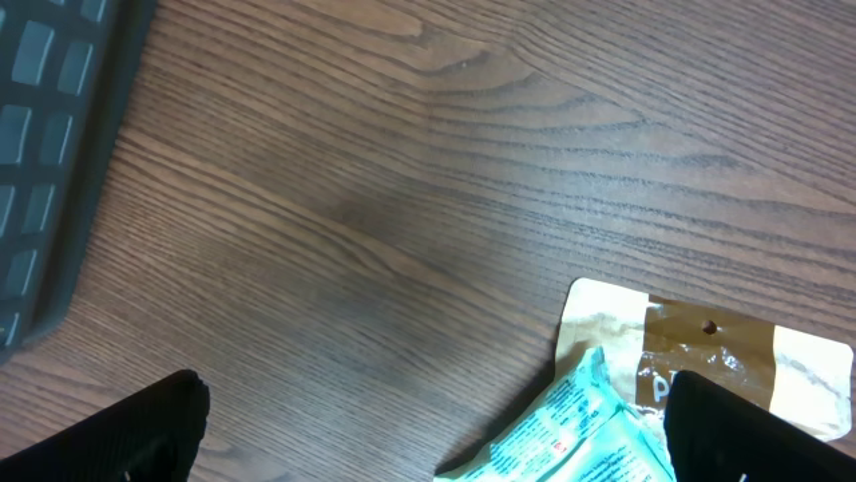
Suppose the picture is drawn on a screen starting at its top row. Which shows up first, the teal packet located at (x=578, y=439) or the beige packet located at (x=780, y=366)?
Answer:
the beige packet
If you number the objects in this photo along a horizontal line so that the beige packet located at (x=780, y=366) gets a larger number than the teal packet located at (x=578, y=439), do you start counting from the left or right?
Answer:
left
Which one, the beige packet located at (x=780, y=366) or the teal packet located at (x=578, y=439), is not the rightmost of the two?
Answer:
the teal packet
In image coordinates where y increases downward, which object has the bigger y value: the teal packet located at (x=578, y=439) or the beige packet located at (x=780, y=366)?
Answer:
the teal packet
